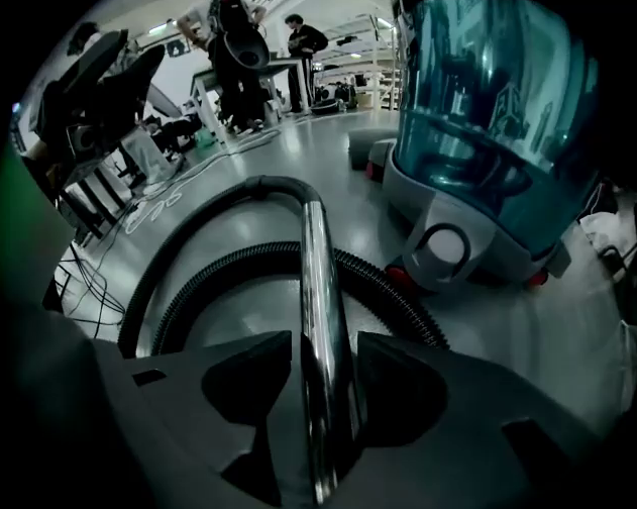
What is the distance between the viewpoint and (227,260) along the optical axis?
21.6cm

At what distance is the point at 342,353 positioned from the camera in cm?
10.5

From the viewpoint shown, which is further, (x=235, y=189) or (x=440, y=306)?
(x=235, y=189)

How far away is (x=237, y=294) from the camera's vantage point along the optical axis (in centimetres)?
21.4

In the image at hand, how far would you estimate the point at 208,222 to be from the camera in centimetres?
33.7

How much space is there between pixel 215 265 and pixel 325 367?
8.39 inches

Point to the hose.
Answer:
(400, 299)

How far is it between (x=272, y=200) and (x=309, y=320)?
0.309 metres

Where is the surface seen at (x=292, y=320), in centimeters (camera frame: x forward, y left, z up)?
(18.4, 3.4, -8.5)

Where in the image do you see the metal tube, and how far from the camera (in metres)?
(317, 265), 0.134 metres

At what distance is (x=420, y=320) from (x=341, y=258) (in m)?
0.115

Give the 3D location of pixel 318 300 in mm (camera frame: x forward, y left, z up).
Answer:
(120, 0, -37)

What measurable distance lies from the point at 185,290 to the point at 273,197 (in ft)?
0.884

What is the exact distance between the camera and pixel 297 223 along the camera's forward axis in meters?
0.287

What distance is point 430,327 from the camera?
12.7cm

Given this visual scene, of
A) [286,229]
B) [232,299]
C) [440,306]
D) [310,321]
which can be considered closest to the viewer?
[310,321]

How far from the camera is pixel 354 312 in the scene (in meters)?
0.183

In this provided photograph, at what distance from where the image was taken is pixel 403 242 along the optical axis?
223 millimetres

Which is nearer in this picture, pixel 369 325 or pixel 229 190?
pixel 369 325
